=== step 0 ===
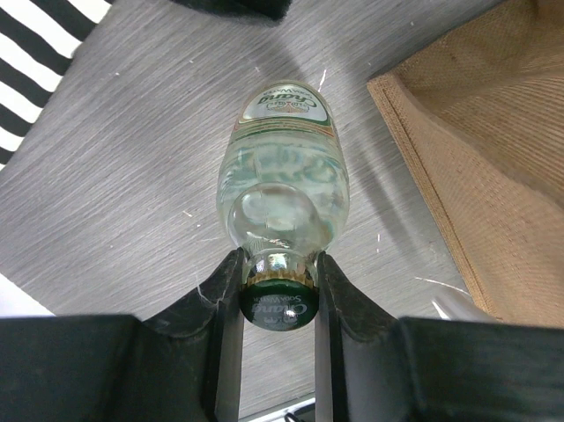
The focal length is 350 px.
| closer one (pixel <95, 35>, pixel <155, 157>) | pixel <95, 35> |
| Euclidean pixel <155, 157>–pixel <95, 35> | 4.3 inches |
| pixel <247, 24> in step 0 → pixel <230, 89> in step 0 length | 2.1 inches |
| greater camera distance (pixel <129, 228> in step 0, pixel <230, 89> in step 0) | pixel <129, 228> in step 0 |
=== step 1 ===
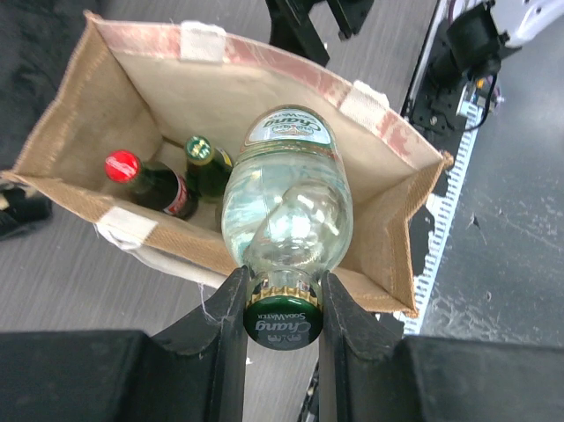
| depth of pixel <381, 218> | 13.2 inches |
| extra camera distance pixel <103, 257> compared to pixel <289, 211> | 14.3 inches |
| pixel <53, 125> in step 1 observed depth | 11.0 inches |
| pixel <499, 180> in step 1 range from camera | 22.4 inches |
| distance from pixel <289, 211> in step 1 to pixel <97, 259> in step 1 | 17.9 inches |
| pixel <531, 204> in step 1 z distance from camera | 22.5 inches |
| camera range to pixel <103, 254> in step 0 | 15.4 inches |
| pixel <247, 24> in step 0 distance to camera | 10.8 inches |
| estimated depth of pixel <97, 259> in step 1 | 19.5 inches |
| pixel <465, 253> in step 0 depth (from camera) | 14.5 inches |
